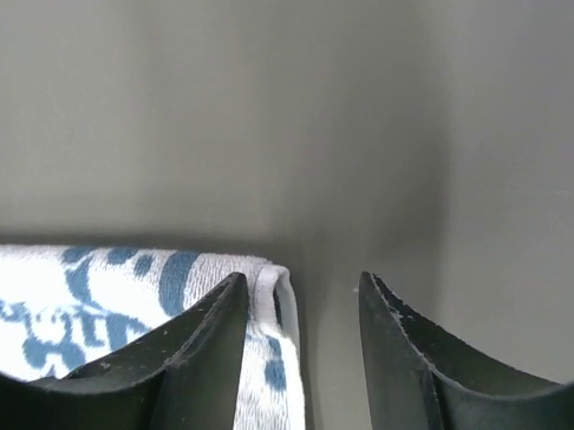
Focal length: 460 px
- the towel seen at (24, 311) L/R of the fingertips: Left
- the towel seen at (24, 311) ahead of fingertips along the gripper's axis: 16mm
